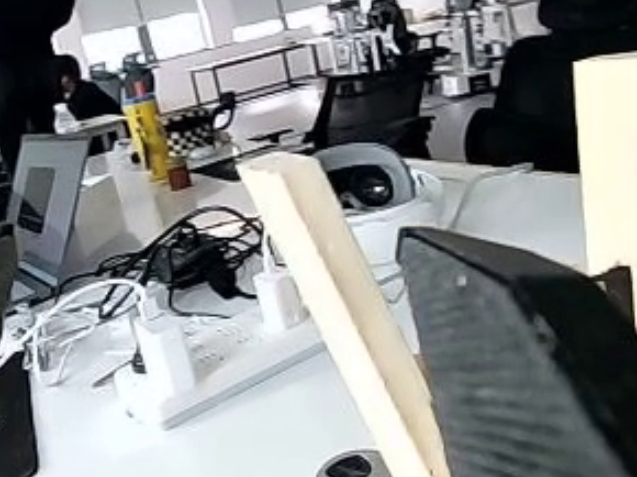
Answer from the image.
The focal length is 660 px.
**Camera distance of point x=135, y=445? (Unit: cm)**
approx. 51.0 centimeters

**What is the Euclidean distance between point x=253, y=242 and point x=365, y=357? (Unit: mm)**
approx. 686 millimeters

